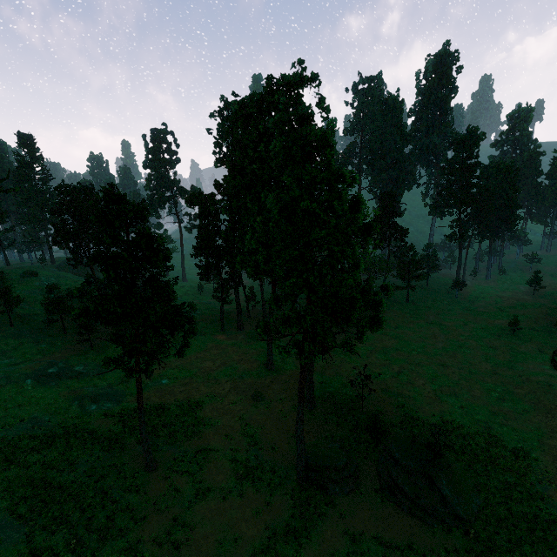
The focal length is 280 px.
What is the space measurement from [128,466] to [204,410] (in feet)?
31.2

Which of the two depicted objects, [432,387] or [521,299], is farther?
[521,299]

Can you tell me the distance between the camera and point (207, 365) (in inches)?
1657

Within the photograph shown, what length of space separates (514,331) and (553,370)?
11517 mm

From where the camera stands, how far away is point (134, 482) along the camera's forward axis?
24141mm

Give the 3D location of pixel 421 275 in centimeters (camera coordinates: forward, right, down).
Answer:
(6162, 3168, -67)

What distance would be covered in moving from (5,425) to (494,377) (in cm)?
5755

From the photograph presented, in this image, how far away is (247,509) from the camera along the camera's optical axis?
2267 centimetres

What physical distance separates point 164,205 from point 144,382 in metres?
51.6

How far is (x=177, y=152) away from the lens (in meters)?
76.0

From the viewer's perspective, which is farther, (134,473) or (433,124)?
(433,124)

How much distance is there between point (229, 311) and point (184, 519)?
45.4m

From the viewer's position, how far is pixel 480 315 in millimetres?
58406

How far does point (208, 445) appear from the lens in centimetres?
2844

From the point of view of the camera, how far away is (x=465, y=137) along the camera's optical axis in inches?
2469

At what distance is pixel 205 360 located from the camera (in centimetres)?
4347

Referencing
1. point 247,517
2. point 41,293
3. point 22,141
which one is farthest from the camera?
point 22,141

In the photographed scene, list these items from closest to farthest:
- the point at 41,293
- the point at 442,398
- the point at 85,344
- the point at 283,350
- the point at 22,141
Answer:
the point at 283,350
the point at 442,398
the point at 85,344
the point at 41,293
the point at 22,141

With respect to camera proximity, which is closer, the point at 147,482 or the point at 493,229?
the point at 147,482

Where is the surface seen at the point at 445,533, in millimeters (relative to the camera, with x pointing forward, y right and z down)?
(20938, 12530, 19204)

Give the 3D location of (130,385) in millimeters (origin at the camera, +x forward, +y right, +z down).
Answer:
(36406, -19284, 14051)

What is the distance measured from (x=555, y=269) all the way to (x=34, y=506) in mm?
113545

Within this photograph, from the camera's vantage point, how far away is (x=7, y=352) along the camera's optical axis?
3828cm
